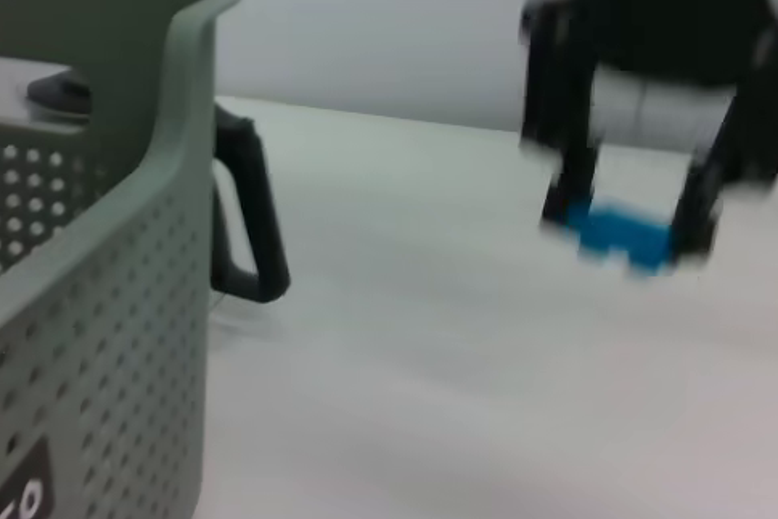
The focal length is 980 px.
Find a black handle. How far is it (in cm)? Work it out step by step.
Position in the image: (238, 143)
Edges: (251, 121), (251, 301)
Size in the image = 301 − 121 = 180 px
Real size ≈ 9.1 cm
Depth = focal length × real size / size in the image = 980 × 9.1 / 180 = 49.5 cm
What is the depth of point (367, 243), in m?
0.598
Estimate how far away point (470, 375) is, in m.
0.460
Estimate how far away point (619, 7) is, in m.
0.324
